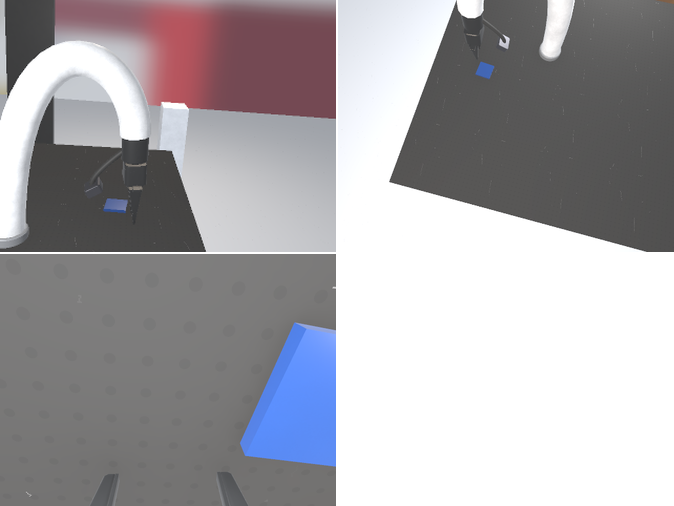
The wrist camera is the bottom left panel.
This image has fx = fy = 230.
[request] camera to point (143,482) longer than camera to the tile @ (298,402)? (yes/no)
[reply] Yes.
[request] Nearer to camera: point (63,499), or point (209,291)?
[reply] point (209,291)
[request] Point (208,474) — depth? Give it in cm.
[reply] 12.3
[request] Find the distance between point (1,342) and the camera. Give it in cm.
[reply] 8.5
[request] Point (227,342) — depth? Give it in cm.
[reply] 8.7
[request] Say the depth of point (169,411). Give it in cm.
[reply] 10.2
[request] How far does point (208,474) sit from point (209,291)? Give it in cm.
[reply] 9.2
